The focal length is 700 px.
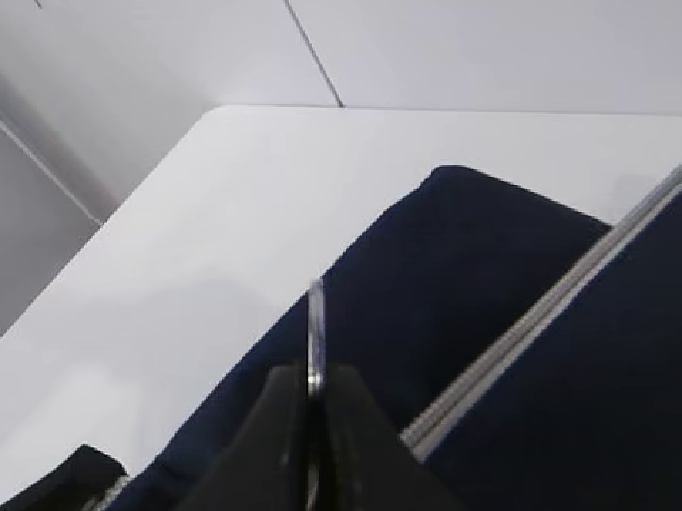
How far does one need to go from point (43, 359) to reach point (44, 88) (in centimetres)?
63.5

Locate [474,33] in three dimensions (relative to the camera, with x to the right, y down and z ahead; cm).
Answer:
(10.4, -17.3, 55.2)

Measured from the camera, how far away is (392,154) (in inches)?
24.98

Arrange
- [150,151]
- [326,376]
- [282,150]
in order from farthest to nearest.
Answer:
[150,151], [282,150], [326,376]

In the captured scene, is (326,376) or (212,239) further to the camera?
(212,239)

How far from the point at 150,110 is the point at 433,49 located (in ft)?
1.751

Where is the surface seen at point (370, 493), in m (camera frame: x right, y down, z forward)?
(0.003, 0.027, 0.079)

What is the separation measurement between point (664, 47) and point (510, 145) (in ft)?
0.435

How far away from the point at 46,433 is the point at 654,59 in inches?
21.84

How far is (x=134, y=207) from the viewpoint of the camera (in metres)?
0.780

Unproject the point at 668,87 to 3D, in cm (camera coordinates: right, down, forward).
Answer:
(22.8, -11.7, 49.9)

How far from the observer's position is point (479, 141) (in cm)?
59.1

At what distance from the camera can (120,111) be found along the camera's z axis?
3.441 feet

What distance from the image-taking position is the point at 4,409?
2.095 feet

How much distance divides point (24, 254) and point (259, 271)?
3.145 feet

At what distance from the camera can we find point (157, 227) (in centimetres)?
73.2

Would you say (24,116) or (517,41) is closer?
(517,41)

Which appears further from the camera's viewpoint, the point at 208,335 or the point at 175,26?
the point at 175,26

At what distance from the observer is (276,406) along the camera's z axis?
99 millimetres

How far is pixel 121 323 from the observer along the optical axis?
647 mm

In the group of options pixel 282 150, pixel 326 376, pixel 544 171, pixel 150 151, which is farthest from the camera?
pixel 150 151

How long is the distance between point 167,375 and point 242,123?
0.340m

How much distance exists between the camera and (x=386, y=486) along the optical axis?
8.0 centimetres
